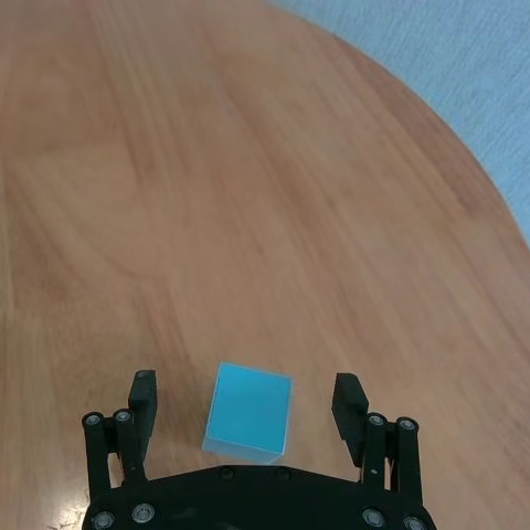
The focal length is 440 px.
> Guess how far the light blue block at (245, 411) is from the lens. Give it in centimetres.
16.9
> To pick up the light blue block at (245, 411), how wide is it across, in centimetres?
3.1
